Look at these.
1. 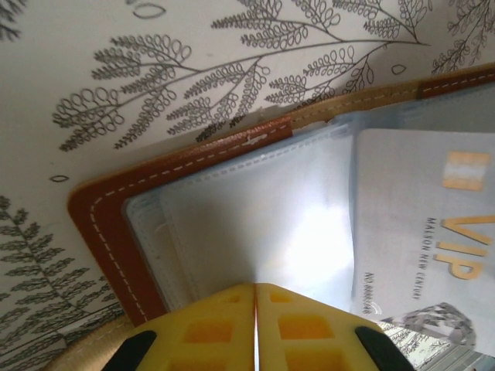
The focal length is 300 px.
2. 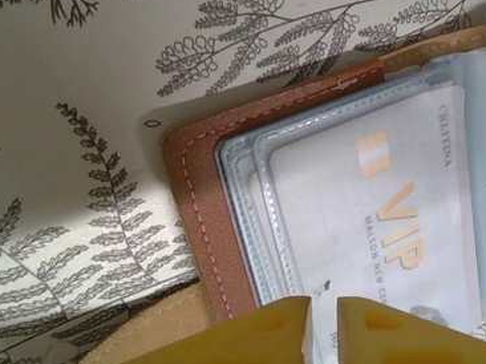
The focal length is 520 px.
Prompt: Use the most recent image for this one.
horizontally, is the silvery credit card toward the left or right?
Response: Right

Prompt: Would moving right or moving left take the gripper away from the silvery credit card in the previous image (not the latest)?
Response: Left

